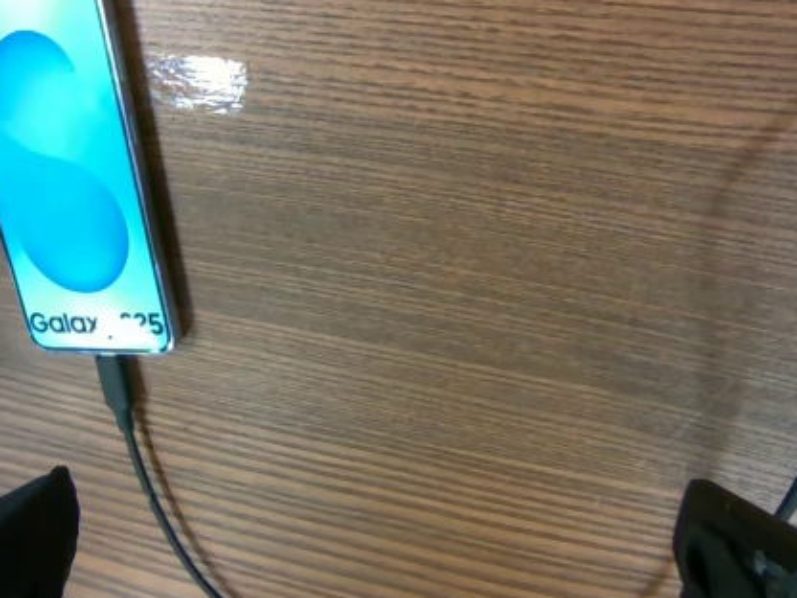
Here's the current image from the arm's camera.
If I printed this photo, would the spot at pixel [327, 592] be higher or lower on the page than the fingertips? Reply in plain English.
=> The spot at pixel [327, 592] is lower in the photo.
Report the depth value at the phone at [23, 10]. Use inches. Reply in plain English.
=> Close to 8.1 in.
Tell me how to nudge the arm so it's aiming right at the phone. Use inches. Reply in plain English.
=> You'd go 4.7 in to the left and 2.7 in up.
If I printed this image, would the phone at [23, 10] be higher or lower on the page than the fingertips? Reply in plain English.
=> The phone at [23, 10] is higher in the image.
